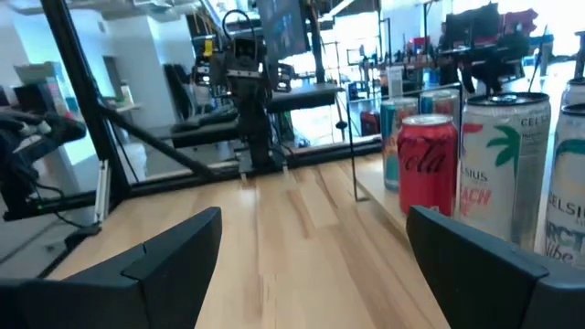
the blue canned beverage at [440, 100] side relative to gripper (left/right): right
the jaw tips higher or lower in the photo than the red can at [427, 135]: lower
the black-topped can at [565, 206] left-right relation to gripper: right
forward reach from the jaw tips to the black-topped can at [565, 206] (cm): 6
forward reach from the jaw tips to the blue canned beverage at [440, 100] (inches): 13
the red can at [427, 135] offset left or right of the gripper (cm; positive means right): 14
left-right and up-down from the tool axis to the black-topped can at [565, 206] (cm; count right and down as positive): 16, 3
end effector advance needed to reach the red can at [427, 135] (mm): 215
